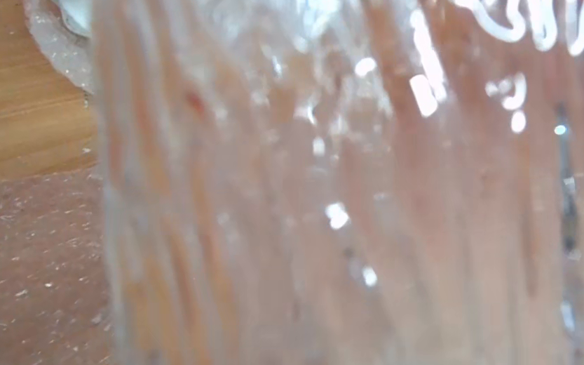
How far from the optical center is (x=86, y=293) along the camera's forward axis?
0.224 metres

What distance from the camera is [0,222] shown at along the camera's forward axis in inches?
9.79

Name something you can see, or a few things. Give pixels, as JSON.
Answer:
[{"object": "vase", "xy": [369, 245]}]

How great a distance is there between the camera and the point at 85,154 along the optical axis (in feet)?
0.915

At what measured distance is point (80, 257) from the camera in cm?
23.7

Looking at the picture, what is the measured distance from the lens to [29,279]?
229mm

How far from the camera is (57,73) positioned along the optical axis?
32.1cm

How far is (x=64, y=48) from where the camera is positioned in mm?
320
